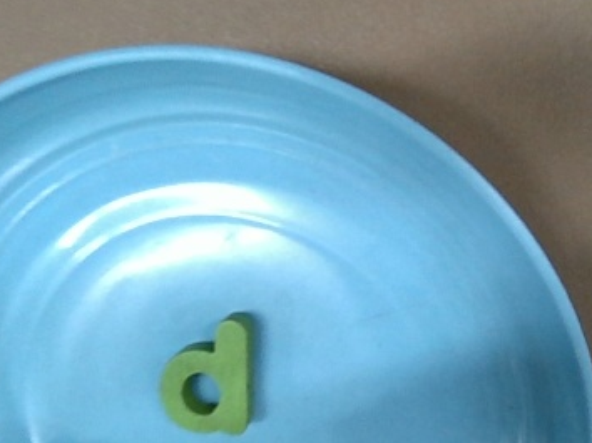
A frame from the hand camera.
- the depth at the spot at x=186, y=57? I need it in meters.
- Close to 0.146 m.
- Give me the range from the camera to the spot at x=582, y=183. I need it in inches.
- Somewhere near 6.3 in.
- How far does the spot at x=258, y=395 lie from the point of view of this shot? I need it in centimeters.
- It's about 18.0 cm away.
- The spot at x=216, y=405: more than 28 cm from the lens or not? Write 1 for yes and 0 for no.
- 0
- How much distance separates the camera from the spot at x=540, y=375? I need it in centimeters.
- About 15.1 cm.
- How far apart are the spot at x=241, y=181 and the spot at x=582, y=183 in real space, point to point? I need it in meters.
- Around 0.087 m, point to point.
